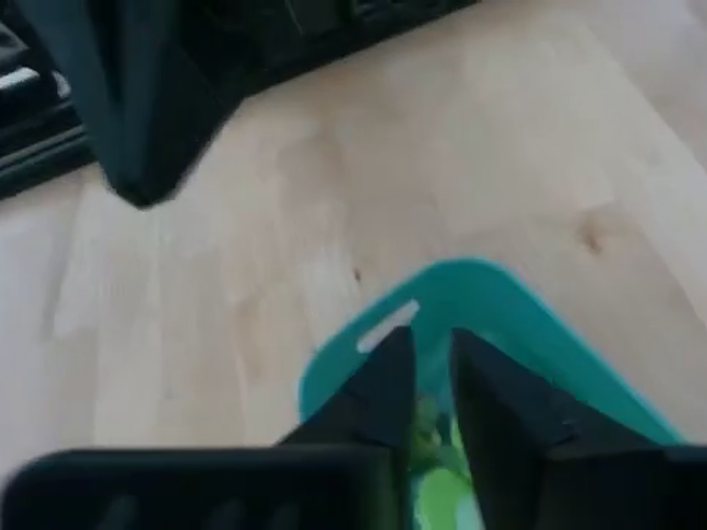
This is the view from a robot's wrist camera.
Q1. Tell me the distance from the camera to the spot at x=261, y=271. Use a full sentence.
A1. The distance between the lens and the spot at x=261, y=271 is 30.1 cm.

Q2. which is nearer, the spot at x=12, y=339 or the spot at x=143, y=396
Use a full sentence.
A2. Out of the spot at x=12, y=339 and the spot at x=143, y=396, closest to the camera is the spot at x=143, y=396.

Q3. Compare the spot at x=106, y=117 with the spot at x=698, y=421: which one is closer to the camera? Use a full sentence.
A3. Out of the spot at x=106, y=117 and the spot at x=698, y=421, closest to the camera is the spot at x=106, y=117.

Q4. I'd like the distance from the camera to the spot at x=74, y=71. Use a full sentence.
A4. Looking through the camera, the spot at x=74, y=71 is about 10.8 cm away.

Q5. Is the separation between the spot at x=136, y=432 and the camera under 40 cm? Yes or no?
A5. Yes

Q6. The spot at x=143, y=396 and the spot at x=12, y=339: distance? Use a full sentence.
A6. Taking depth into account, the spot at x=143, y=396 and the spot at x=12, y=339 are 12.5 cm apart.

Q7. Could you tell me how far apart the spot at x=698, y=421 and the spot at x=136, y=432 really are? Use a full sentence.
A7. The spot at x=136, y=432 lies at a distance from the spot at x=698, y=421 of about 28.5 cm.

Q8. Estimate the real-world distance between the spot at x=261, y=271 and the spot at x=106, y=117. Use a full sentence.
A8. Between the spot at x=261, y=271 and the spot at x=106, y=117, the distance is 20.2 cm.

